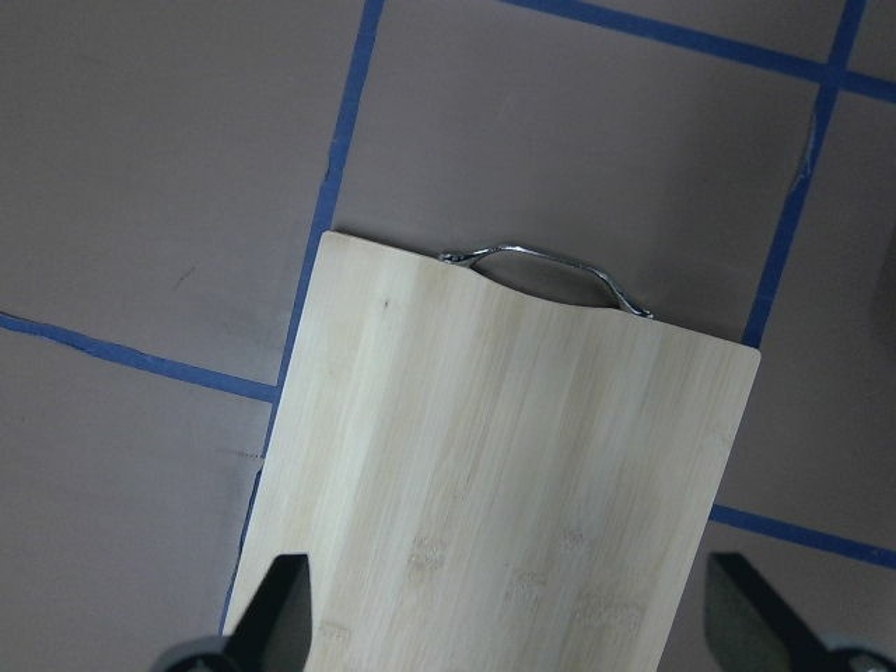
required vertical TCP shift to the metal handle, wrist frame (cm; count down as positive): -7.9
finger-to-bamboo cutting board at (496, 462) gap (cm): 19.0
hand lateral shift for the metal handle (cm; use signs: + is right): -1.3
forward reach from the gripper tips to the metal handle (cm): 20.0
